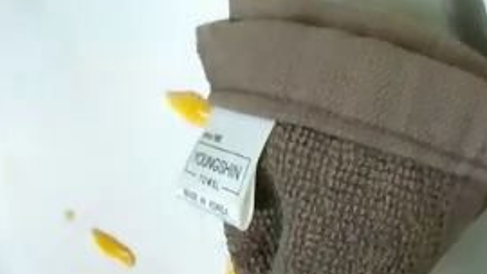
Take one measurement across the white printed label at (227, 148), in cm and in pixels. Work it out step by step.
Physical size: about 2.0 cm
Edges: (211, 213), (237, 113)
Apparent size = sqrt((237 - 211)^2 + (213 - 113)^2) = 103 px
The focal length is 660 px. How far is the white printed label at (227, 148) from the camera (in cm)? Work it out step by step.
Distance from the camera = focal length * physical size / apparent size = 660 * 2.0 / 103 = 12.8 cm
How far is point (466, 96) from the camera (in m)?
0.11
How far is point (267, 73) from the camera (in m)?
0.12
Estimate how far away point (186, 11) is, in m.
0.25
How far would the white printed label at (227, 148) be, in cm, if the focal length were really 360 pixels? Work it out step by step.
Distance from the camera = focal length * physical size / apparent size = 360 * 2.0 / 103 = 7.0 cm
